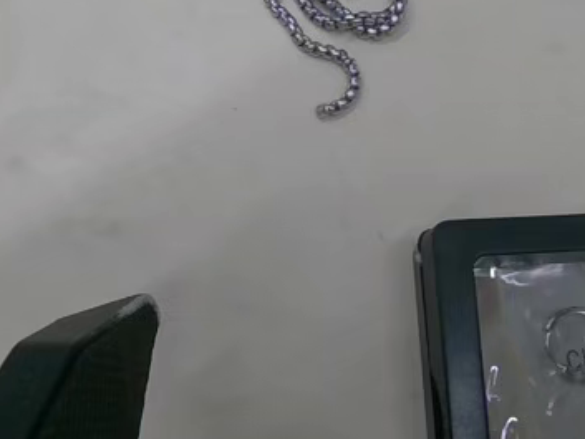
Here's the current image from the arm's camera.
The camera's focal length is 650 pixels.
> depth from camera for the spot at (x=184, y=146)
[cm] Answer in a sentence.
The camera sees the spot at (x=184, y=146) at a depth of 12.9 centimetres.
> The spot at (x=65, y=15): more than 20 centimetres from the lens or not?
no
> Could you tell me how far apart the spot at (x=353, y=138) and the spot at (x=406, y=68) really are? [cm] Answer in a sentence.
The spot at (x=353, y=138) and the spot at (x=406, y=68) are 1.9 centimetres apart.
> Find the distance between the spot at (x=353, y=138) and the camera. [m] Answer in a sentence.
The distance between the lens and the spot at (x=353, y=138) is 0.129 metres.
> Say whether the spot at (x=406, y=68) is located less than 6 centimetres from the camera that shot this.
no
